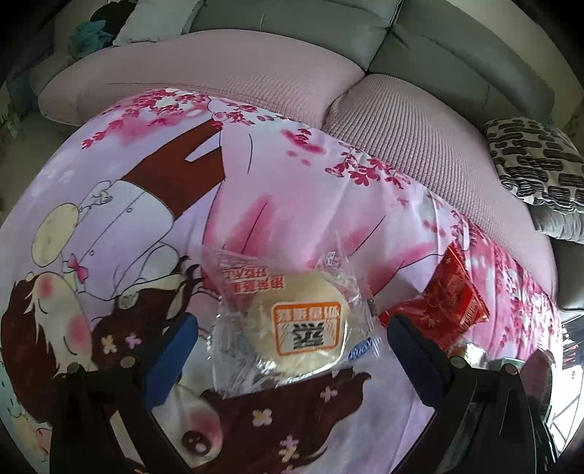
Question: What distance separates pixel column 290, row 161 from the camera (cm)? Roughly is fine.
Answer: ~20 centimeters

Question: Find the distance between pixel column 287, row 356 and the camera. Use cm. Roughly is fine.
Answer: ~9 centimeters

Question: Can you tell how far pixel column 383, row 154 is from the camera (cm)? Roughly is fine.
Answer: ~26 centimeters

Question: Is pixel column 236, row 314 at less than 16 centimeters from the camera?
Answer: yes

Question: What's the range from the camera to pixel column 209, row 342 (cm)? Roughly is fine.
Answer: ~12 centimeters

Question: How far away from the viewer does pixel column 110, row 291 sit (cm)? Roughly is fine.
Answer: ~11 centimeters

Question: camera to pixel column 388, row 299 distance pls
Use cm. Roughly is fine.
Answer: ~16 centimeters

